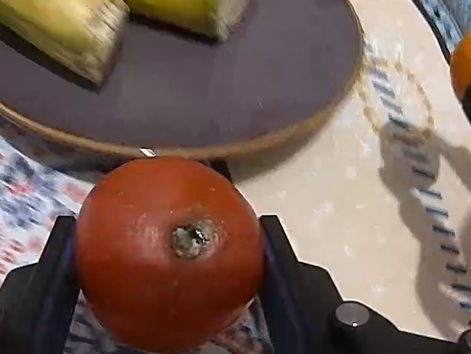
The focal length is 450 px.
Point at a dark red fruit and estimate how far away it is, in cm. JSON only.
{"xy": [167, 253], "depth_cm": 9.1}
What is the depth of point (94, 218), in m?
0.100
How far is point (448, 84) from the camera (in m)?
0.229
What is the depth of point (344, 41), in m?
0.200
